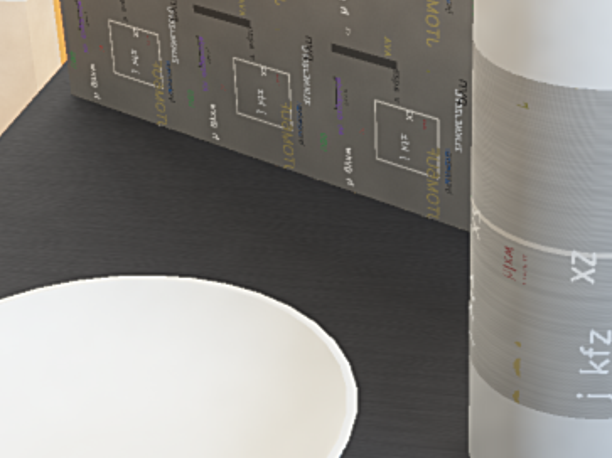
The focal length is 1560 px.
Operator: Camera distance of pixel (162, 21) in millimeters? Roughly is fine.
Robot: 730
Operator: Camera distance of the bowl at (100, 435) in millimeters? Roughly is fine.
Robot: 538
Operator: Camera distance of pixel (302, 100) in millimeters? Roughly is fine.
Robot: 691
